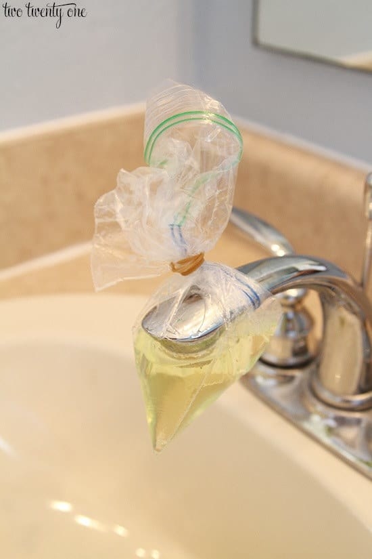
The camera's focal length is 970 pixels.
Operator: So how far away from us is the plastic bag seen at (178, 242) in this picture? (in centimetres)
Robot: ~44.9 centimeters
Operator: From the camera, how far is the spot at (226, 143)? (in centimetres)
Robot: ~45.4 centimeters
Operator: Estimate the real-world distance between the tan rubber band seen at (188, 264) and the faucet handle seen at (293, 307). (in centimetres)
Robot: ~14.5 centimeters
